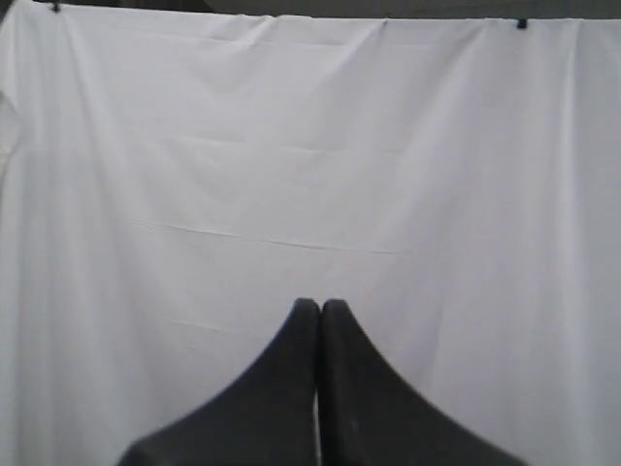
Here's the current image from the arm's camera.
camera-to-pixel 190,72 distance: 91.8 cm.
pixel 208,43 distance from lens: 89.9 cm.
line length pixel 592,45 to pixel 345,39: 38.8 cm.
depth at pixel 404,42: 81.3 cm.
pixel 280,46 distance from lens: 87.0 cm.
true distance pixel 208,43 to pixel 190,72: 6.4 cm.
